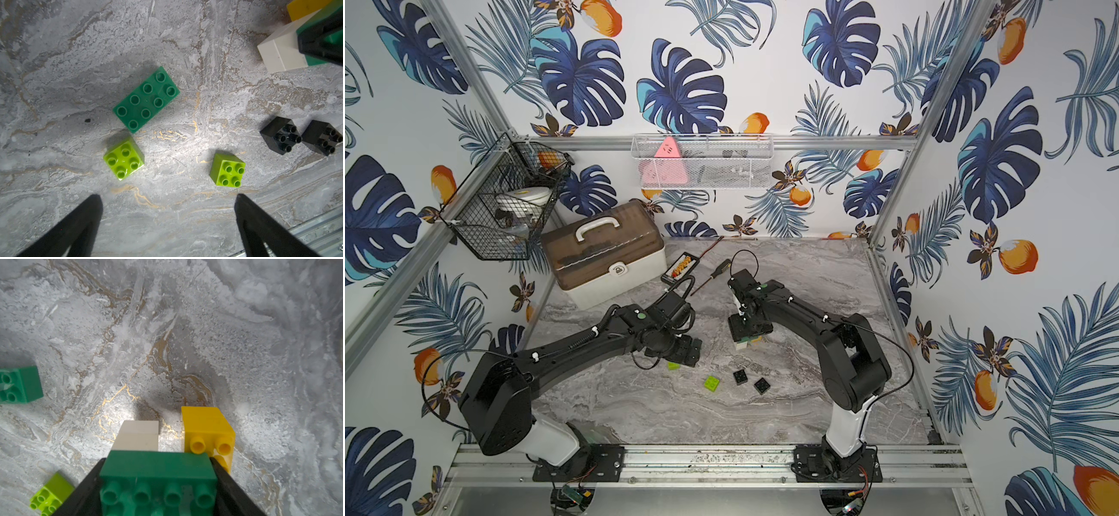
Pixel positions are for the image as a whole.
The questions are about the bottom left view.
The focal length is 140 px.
(1) sideways offset the dark-green brick at <158, 472> vs gripper
(in cm)
Solution: I'd say 0.1 centimeters left.
